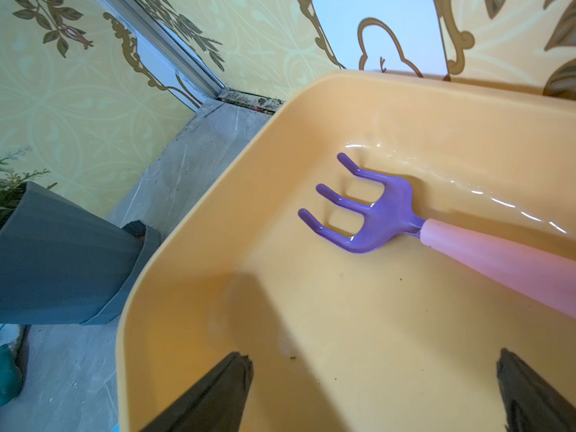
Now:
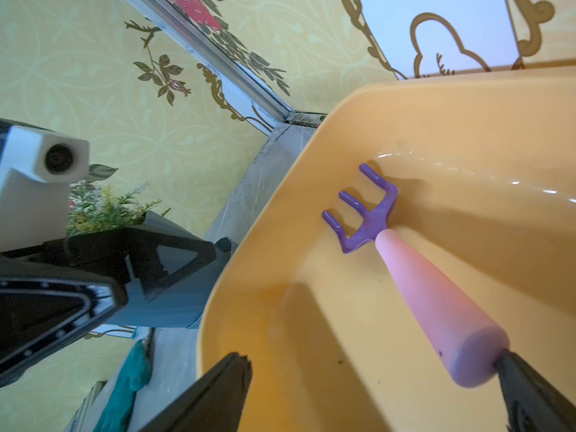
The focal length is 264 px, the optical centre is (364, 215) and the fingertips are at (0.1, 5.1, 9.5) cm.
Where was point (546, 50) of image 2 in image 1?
[467, 72]
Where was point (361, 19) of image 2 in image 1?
[311, 9]
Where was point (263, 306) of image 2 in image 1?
[202, 298]
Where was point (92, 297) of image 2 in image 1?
out of view
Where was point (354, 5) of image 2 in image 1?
out of view
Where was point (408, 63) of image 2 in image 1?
[354, 60]
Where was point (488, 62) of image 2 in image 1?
[423, 73]
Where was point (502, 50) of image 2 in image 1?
[434, 65]
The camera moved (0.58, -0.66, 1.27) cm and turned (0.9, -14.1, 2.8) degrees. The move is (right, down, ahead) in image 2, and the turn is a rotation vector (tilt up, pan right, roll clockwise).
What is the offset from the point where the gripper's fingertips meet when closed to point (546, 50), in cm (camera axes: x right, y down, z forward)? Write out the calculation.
In image 1: (467, 72)
Lens distortion: small
Without the rotation = (467, 72) rotated by (-0.9, 14.1, -2.8) degrees = (542, 51)
Shift in x = 542 - 546 = -4 px, too small to triangulate
Depth by eye ≈ 16.0 cm
Right of the camera ≈ 11.0 cm
Down from the camera ≈ -9.4 cm
Offset = (right, down, depth) - fingertips = (11.0, -9.4, 16.0) - (0.1, 5.1, 9.5) = (10.9, -14.5, 6.5) cm
Between the fingers? no
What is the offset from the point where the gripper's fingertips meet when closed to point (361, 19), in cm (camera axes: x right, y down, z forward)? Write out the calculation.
In image 1: (311, 9)
Lens distortion: small
Without the rotation = (311, 9) rotated by (-0.9, 14.1, -2.8) degrees = (367, 21)
Shift in x = 367 - 361 = 6 px, too small to triangulate
Depth by eye ≈ 24.3 cm
Right of the camera ≈ -0.3 cm
Down from the camera ≈ -16.9 cm
Offset = (right, down, depth) - fingertips = (-0.3, -16.9, 24.3) - (0.1, 5.1, 9.5) = (-0.4, -22.0, 14.8) cm
Between the fingers? no
